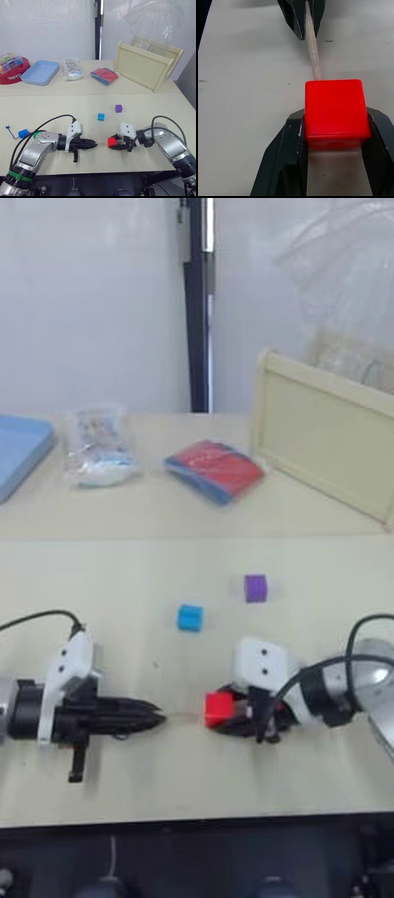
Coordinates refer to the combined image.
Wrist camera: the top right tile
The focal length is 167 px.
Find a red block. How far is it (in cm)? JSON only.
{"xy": [336, 108], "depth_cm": 7.6}
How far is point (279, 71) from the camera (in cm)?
12.0
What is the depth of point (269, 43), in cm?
13.2
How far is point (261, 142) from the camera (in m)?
0.098
